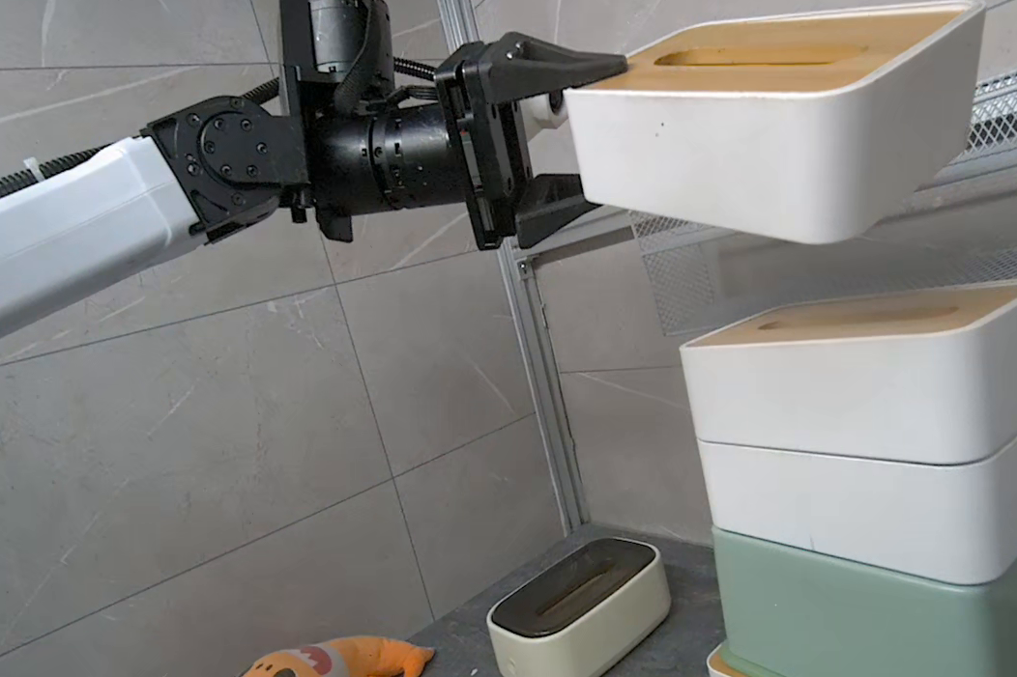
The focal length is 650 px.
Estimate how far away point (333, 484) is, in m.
0.83
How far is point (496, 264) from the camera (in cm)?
97.8
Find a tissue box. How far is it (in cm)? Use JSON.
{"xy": [770, 134], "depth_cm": 26.1}
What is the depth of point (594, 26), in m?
0.77
